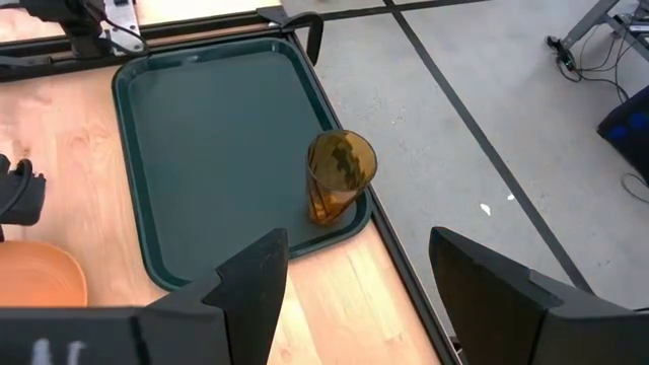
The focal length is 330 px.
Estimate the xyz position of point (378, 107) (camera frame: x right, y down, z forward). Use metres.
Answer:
(0.292, -0.421, 1.810)

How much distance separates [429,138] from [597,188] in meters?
0.97

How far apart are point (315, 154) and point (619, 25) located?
2.68 m

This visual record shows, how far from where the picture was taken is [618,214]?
1.72 meters

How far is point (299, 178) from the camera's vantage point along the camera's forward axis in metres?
0.57

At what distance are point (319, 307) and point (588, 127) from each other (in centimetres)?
228.1

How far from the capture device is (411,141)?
1.74 metres

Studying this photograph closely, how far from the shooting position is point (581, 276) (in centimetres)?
151.7

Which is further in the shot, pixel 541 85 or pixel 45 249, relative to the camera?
pixel 541 85

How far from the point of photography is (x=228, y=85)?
0.64m

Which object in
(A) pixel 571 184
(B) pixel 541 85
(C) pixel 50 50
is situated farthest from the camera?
(B) pixel 541 85

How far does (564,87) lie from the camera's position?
213.1 cm

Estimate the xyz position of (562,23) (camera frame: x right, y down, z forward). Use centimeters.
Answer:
(179.3, -121.8, 246.6)

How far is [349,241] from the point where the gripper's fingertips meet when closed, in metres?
0.43

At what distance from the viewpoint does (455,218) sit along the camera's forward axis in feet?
5.13

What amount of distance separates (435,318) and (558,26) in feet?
9.44

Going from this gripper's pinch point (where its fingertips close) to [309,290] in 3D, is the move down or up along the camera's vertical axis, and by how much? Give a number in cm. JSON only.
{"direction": "down", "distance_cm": 14.0}

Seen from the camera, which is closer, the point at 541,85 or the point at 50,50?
the point at 50,50

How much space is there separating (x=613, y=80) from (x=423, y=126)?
1547mm

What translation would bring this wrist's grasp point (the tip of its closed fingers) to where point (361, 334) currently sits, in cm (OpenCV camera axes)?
(4.1, 19.7, 36.3)

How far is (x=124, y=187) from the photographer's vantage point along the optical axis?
518 mm

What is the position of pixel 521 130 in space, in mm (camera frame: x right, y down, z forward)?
(1139, -315, 1897)

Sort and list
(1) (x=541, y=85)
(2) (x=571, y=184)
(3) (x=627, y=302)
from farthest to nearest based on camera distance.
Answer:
(1) (x=541, y=85), (2) (x=571, y=184), (3) (x=627, y=302)

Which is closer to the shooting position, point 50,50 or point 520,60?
point 50,50

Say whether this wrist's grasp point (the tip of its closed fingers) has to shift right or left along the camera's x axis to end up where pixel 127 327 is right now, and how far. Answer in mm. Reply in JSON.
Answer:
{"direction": "left", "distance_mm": 32}

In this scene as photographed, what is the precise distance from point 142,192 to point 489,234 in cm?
150.6

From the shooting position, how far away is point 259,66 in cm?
67.4
